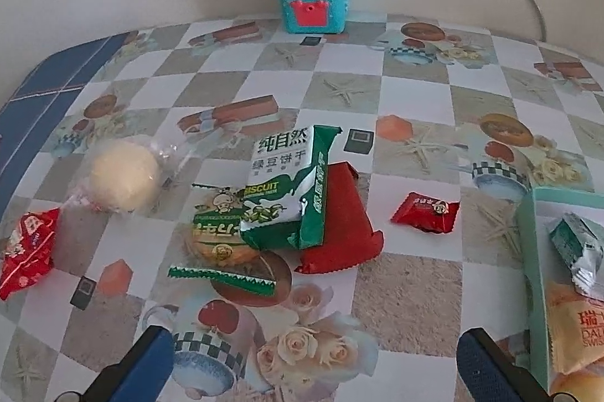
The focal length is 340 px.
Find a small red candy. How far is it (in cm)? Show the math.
Position in the image: (431, 214)
Edges: (421, 229), (429, 196)
Span in the image = sqrt((429 - 421)**2 + (229 - 196)**2) = 34 px
Physical span ~ 2.2 cm
Depth = focal length * physical span / span in the image = 340 * 2.2 / 34 = 22.0 cm
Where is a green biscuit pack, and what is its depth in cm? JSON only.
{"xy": [283, 199], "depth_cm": 17.8}
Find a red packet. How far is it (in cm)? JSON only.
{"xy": [31, 241], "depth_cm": 19.7}
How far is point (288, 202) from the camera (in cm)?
17.6
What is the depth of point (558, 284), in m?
0.172
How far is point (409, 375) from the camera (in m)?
0.173
